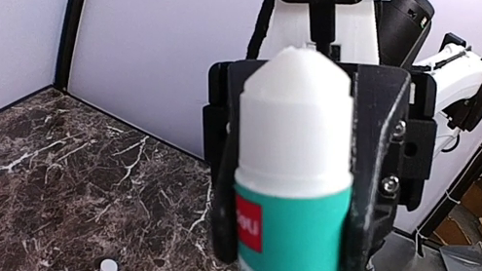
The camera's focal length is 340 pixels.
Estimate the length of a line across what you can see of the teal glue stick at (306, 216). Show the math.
True span: about 2.1 cm
Opposite edges: (237, 216), (345, 216)
Span in pixels = 345 - 237 = 108 px
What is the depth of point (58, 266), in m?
0.37
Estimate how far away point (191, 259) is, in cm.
48.6
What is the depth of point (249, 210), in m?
0.06
